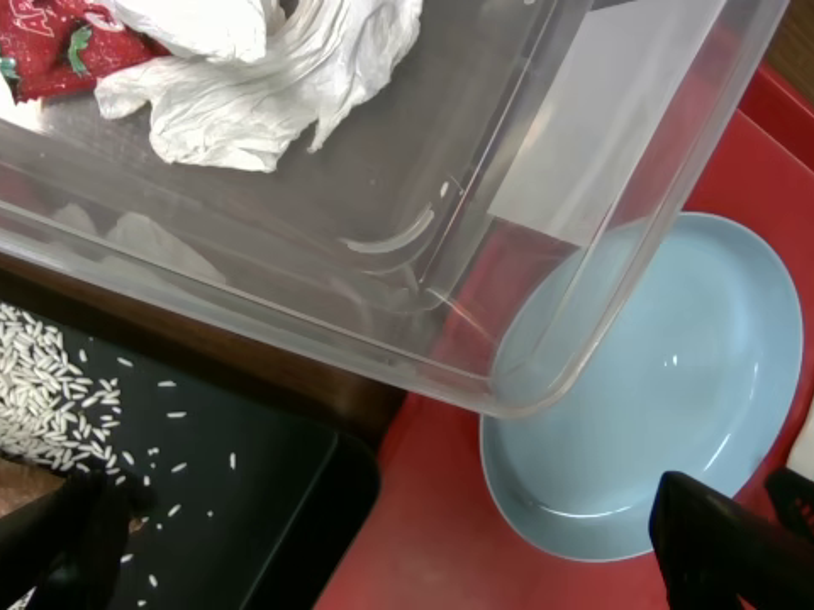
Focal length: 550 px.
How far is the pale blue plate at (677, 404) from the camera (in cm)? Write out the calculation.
Real span ≈ 18.6 cm
Edges: (526, 539), (787, 273)
Apparent span = sqrt((787 - 526)^2 + (539 - 273)^2) = 373 px
Depth = focal length * real span / apparent span = 550 * 18.6 / 373 = 27.4 cm
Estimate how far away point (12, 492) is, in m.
0.21
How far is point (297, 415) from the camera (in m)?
0.24
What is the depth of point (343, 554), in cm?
24.9
